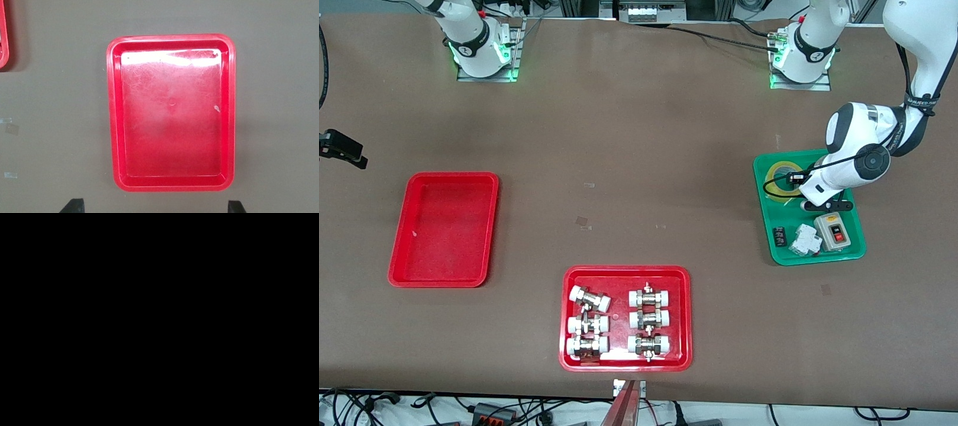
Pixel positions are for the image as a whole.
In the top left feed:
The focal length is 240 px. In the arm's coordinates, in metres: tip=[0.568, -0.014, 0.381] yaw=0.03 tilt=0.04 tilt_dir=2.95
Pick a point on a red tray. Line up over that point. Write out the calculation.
Red tray: pixel (173, 116)
Where the gripper would land: (175, 125)
Gap right in the image ≈ -0.004 m
Gap up in the image ≈ 0.021 m
Image right, in the arm's axes = (cos(yaw), sin(yaw)) = (cos(0.03), sin(0.03)) = (1.000, 0.030)
Image up, in the arm's axes = (-sin(yaw), cos(yaw)) = (-0.030, 1.000)
Move = gap right × image right + gap up × image up = -0.004 × (1.000, 0.030) + 0.021 × (-0.030, 1.000) = (-0.005, 0.021) m
New position = tip + move = (0.568, -0.014) + (-0.005, 0.021) = (0.563, 0.007) m
Length of the move = √((-0.005)² + 0.021²) = 0.022 m
Lined up before the move (within 0.02 m)? 0.022 ≥ 0.02, so no
